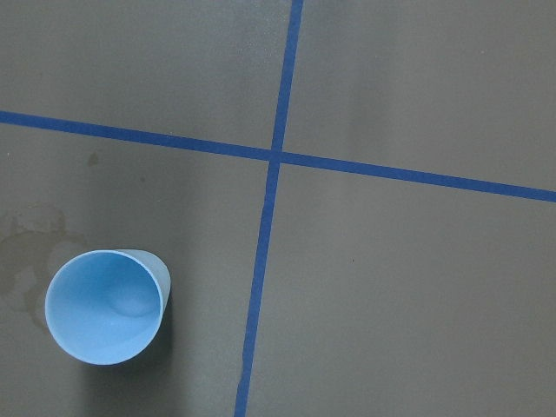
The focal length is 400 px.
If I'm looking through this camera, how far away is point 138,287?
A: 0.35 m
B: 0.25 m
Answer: A
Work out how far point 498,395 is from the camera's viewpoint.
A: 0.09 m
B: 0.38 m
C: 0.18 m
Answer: B
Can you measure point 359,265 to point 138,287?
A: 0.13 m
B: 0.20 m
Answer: B
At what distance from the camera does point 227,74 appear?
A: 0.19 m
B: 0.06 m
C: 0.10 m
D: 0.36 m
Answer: D
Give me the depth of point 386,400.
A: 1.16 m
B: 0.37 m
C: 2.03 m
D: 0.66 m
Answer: B
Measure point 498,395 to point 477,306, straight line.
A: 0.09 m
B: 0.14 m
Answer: A
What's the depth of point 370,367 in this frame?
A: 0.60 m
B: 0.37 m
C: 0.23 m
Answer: B
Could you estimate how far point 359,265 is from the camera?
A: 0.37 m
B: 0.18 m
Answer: A
